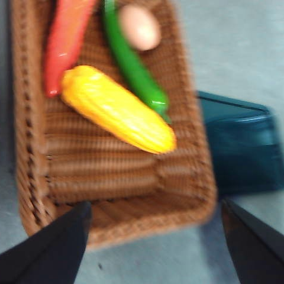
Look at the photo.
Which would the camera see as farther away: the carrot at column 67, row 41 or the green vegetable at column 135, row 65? The green vegetable
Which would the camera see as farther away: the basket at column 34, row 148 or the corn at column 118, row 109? The corn
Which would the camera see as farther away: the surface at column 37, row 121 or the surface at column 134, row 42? The surface at column 134, row 42
